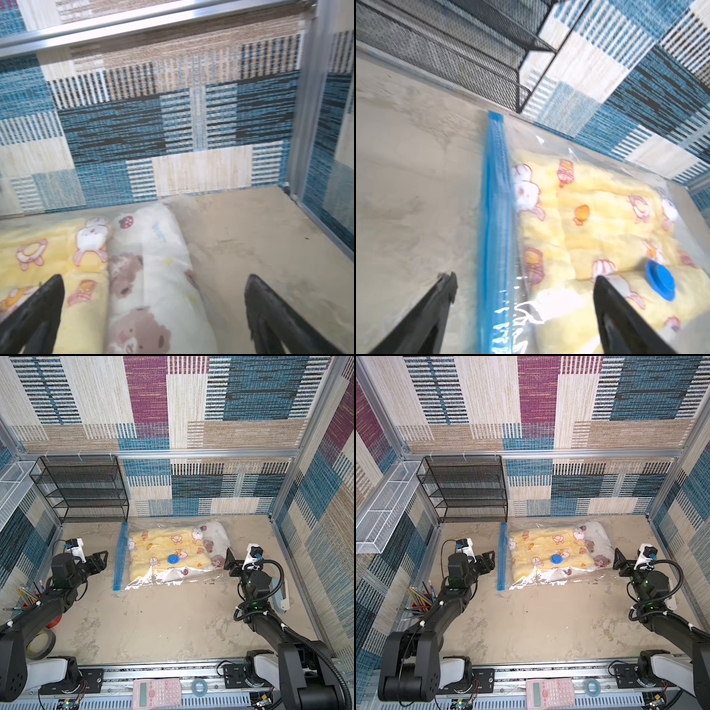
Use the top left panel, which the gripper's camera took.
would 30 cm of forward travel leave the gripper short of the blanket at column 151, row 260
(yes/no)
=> no
